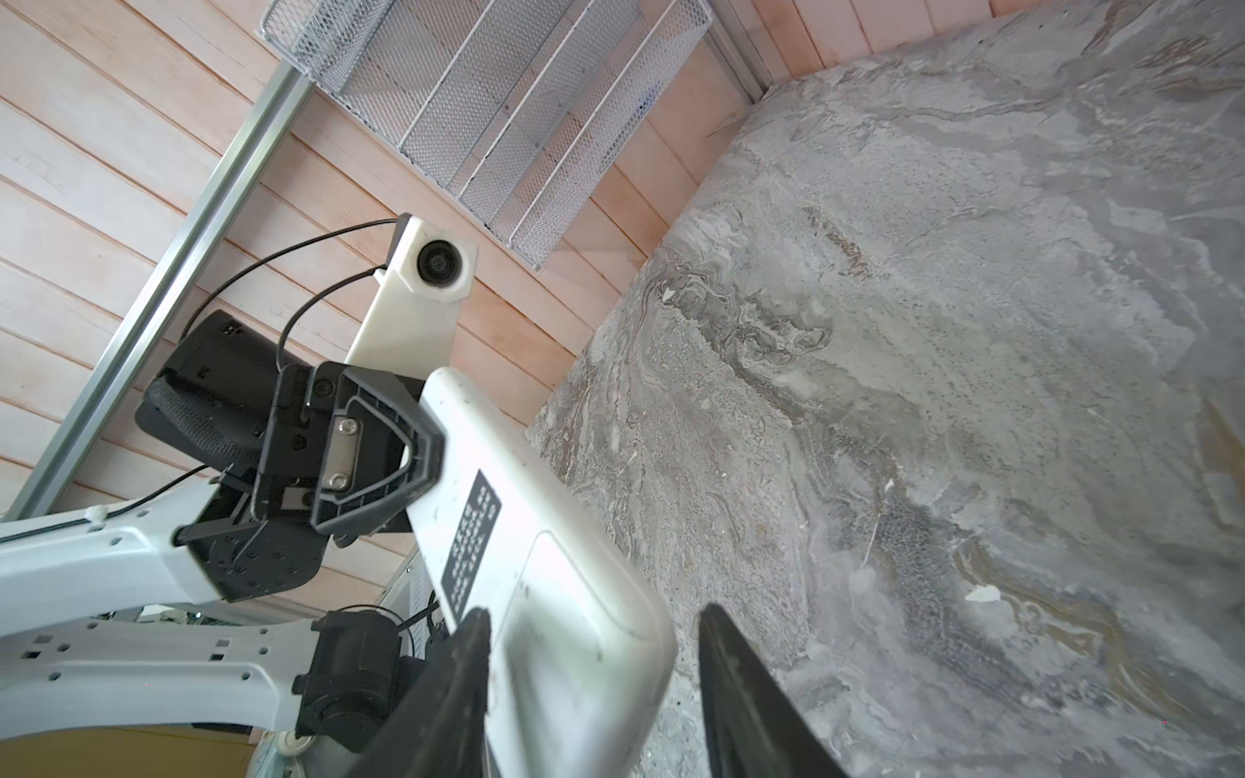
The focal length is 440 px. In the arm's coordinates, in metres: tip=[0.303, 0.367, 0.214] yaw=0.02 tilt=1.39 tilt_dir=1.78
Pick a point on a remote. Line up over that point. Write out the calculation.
Remote: pixel (539, 539)
Where the gripper would land: (586, 629)
Error right in the image ≈ 0.001 m
Error up in the image ≈ 0.014 m
Image right, in the arm's axes = (cos(yaw), sin(yaw)) = (cos(0.02), sin(0.02)) = (1.000, 0.020)
Image up, in the arm's axes = (-sin(yaw), cos(yaw)) = (-0.020, 1.000)
Move = error right × image right + error up × image up = 0.001 × (1.000, 0.020) + 0.014 × (-0.020, 1.000) = (0.001, 0.014) m
Target = tip + move = (0.303, 0.367) + (0.001, 0.014) = (0.304, 0.381) m
Distance to move = √(0.001² + 0.014²) = 0.014 m
Already lined up (within 0.02 m)? 0.014 < 0.02, so yes
